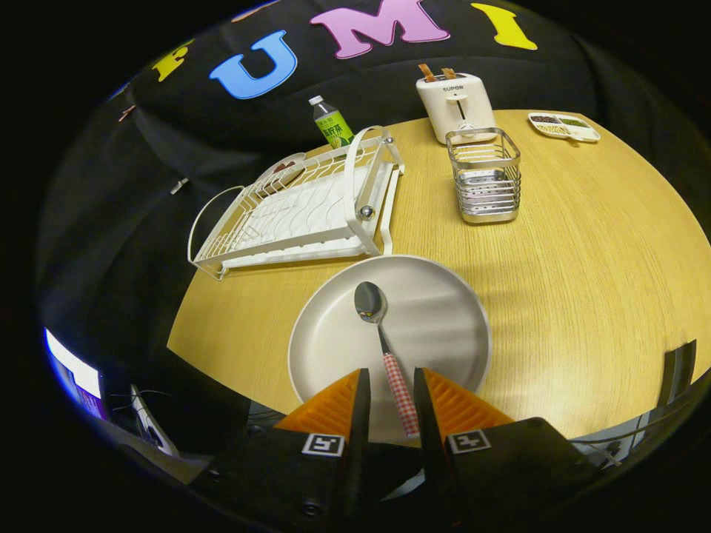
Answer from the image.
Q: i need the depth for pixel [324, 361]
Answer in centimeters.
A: Approximately 24.8 centimetres.
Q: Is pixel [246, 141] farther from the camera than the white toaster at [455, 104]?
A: Yes.
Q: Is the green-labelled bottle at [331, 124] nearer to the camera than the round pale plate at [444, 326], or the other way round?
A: The round pale plate sits closer.
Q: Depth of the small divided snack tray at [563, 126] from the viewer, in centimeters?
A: Approximately 27.9 centimetres.
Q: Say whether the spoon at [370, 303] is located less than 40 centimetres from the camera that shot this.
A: Yes.
